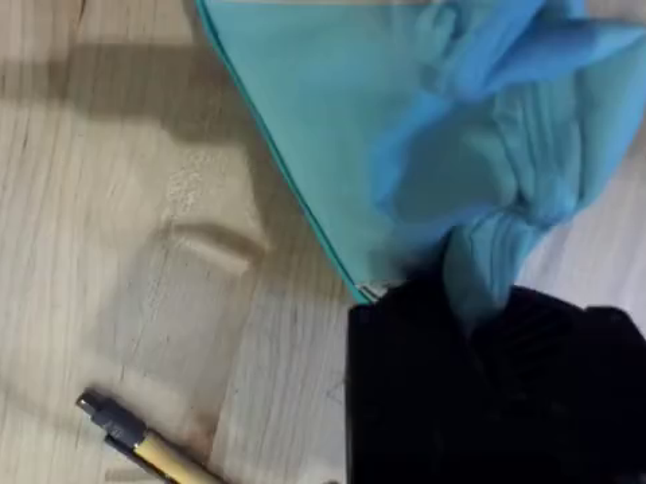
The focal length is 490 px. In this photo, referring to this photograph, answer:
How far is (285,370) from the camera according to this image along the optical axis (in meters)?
0.243

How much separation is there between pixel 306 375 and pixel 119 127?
0.144m

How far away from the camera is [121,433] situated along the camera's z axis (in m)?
0.224

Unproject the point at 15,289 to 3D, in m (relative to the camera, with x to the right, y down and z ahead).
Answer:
(-0.131, 0.020, 0.213)

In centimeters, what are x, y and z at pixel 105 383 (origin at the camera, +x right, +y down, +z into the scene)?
(-9.9, 6.5, 22.7)

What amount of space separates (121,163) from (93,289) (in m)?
0.057

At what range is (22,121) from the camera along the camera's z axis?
203mm

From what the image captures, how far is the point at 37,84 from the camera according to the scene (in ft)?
0.663

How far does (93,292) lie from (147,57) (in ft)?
0.341

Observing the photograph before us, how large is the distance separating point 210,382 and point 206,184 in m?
0.094

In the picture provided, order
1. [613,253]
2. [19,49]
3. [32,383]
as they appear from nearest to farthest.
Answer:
[19,49]
[32,383]
[613,253]

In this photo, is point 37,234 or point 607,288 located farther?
point 607,288

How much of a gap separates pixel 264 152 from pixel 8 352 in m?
0.142

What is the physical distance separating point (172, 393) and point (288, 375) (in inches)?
2.17

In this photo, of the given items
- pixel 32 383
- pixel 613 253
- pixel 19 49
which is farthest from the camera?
pixel 613 253

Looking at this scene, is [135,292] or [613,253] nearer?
[135,292]

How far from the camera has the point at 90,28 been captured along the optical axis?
20.3 centimetres

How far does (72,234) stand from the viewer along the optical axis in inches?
8.42

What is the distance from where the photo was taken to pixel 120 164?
213 millimetres

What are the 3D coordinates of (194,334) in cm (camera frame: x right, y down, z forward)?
(-6.0, 4.3, 23.1)

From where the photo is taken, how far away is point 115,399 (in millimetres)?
229

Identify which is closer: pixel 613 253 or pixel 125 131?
pixel 125 131

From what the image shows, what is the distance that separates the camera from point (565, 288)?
26.7cm
